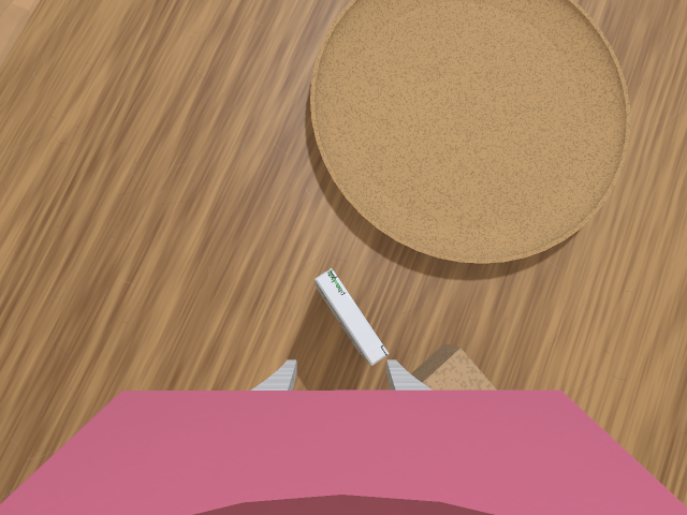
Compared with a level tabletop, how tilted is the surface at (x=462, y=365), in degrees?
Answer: 0
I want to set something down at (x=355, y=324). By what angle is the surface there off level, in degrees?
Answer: 1
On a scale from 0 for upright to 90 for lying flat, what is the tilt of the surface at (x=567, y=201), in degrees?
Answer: 69
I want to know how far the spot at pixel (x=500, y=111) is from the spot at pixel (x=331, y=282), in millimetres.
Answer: 161
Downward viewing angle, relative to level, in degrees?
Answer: 82
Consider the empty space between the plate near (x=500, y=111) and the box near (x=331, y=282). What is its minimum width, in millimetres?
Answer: 37
